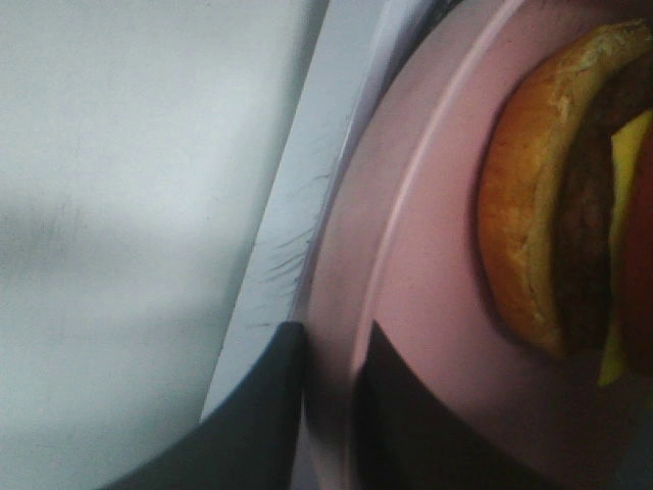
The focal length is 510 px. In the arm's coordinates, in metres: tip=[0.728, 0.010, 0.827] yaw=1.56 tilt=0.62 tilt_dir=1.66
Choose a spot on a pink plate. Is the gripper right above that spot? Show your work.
Pink plate: pixel (541, 397)
Going straight down, the gripper lands at: (253, 301)
Gap right in the picture: about 0.108 m
Gap up in the picture: about -0.058 m
Picture right, in the arm's axes = (cos(yaw), sin(yaw)) = (cos(1.56), sin(1.56)) = (0.011, 1.000)
Picture up, in the arm's axes = (-sin(yaw), cos(yaw)) = (-1.000, 0.011)
Move = gap right * picture right + gap up * picture up = 0.108 * (0.011, 1.000) + (-0.058) * (-1.000, 0.011) = (0.059, 0.107) m
Goal = tip + move = (0.728, 0.010) + (0.059, 0.107) = (0.787, 0.117) m
Length of the move = sqrt(0.059^2 + 0.107^2) = 0.122 m
Lined up (within 0.02 m)? 0.122 >= 0.02, so no
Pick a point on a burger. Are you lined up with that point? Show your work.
Burger: pixel (565, 193)
Going straight down, the gripper lands at: (253, 301)
Gap right in the picture: about 0.075 m
Gap up in the picture: about 0.032 m
Picture right, in the arm's axes = (cos(yaw), sin(yaw)) = (cos(1.56), sin(1.56)) = (0.011, 1.000)
Picture up, in the arm's axes = (-sin(yaw), cos(yaw)) = (-1.000, 0.011)
Move = gap right * picture right + gap up * picture up = 0.075 * (0.011, 1.000) + 0.032 * (-1.000, 0.011) = (-0.031, 0.075) m
Goal = tip + move = (0.728, 0.010) + (-0.031, 0.075) = (0.697, 0.085) m
Length of the move = sqrt((-0.031)^2 + 0.075^2) = 0.081 m
Lined up (within 0.02 m)? 0.081 >= 0.02, so no
